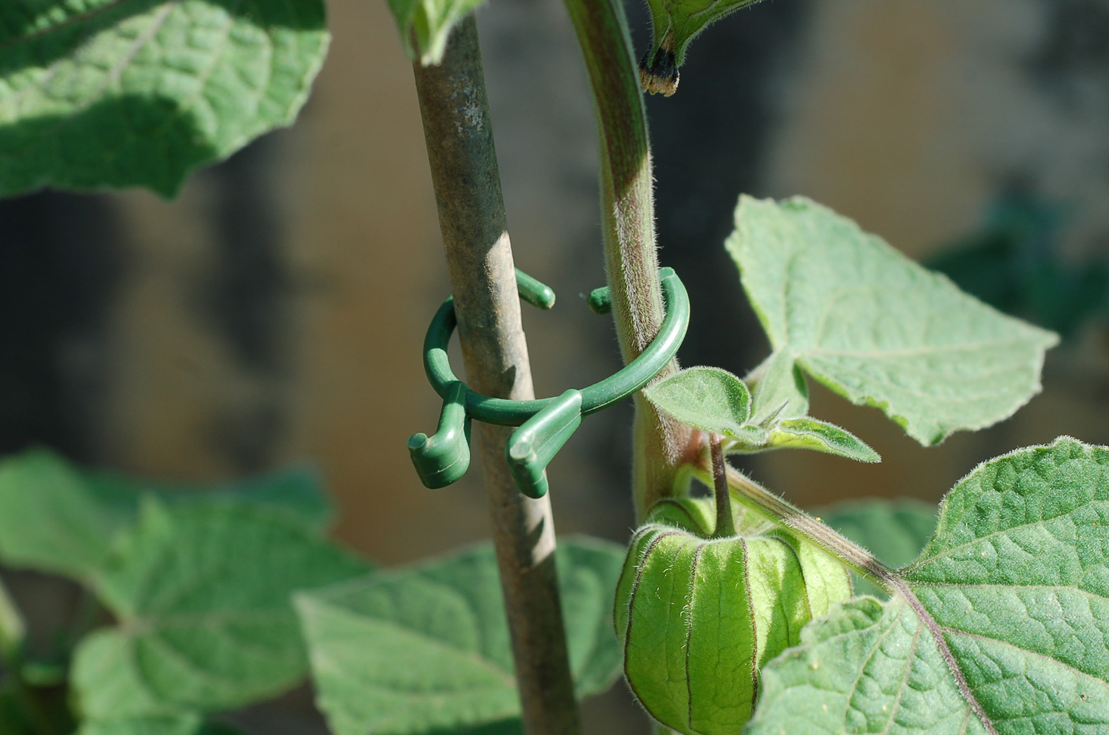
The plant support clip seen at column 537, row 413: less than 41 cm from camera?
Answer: Yes.
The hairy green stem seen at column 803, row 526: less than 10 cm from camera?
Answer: No.
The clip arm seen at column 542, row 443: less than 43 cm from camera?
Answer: Yes.
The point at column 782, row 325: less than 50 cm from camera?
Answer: Yes.
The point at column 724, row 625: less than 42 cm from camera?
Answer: Yes.
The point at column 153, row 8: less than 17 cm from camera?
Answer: No.
